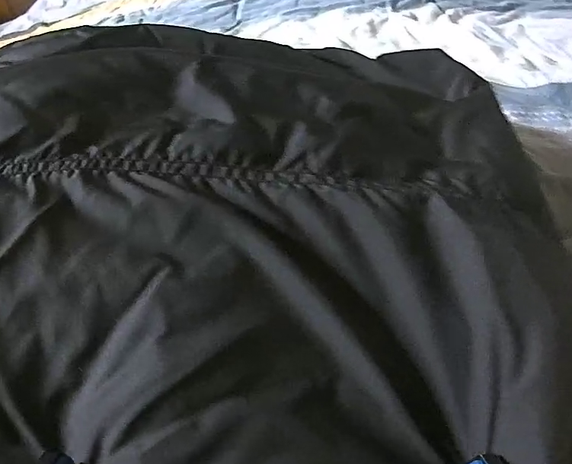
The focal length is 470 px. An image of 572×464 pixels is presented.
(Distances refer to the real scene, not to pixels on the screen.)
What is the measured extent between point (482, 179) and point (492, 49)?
417 millimetres

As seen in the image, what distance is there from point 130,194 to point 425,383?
0.103 meters

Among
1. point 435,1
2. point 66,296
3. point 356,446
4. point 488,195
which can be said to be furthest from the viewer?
point 435,1

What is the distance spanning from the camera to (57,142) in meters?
0.156

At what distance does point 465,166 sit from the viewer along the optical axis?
6.86 inches

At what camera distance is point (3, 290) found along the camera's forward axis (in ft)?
0.386

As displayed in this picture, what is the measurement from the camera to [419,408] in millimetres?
105

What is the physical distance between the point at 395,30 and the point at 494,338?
0.545 m

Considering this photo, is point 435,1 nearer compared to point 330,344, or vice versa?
point 330,344

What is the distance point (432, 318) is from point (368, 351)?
21mm

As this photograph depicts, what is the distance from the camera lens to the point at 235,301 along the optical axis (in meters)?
0.117

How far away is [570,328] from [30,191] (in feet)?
0.574

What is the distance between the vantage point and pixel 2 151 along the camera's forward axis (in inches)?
6.02

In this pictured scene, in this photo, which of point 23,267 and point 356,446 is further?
point 23,267

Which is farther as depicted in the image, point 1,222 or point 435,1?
point 435,1

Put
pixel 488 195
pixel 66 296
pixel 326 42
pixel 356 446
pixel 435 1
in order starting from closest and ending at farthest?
pixel 356 446 < pixel 66 296 < pixel 488 195 < pixel 326 42 < pixel 435 1

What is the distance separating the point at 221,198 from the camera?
0.143 metres

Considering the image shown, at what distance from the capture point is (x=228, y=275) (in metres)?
0.123

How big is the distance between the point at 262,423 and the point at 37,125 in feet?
0.461

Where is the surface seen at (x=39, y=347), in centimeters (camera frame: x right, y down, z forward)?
(-6.5, 2.8, 10.9)

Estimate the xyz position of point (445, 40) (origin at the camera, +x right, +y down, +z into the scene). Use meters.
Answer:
(0.192, -0.241, 0.519)

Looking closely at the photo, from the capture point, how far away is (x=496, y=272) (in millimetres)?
125

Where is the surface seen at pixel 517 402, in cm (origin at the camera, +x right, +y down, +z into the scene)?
(5.7, 3.9, 9.9)
